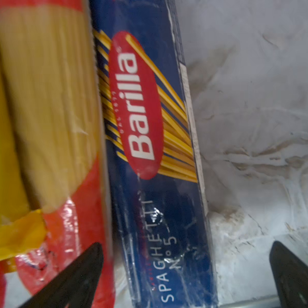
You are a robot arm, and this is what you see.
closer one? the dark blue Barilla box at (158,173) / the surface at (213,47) the dark blue Barilla box at (158,173)
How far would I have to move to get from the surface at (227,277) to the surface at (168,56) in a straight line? approximately 7.0 in
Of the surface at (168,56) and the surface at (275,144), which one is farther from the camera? the surface at (275,144)
